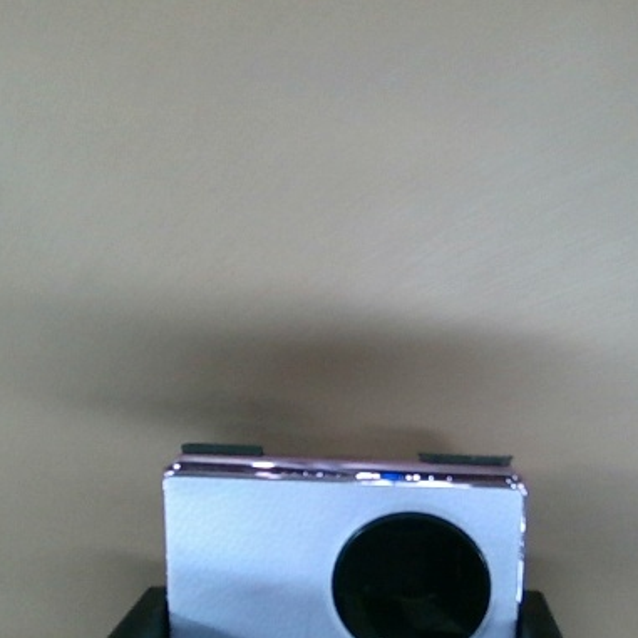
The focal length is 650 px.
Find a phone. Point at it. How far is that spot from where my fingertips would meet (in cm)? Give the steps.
Where the fingertips would meet: pixel (350, 612), depth ≈ 16.4 cm
Phone: pixel (345, 591), depth ≈ 13.7 cm
Ahead = object depth - fingertip depth = 13.7 - 16.4 = -2.7 cm
Right of the fingertips ≈ 0.1 cm
Down from the fingertips ≈ -1.4 cm
Total distance = √(ahead² + right² + down²) = √((-2.7)² + 0.1² + (-1.4)²) = 3.0 cm
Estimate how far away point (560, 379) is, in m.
0.181
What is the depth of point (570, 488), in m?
0.183
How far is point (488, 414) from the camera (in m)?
0.183
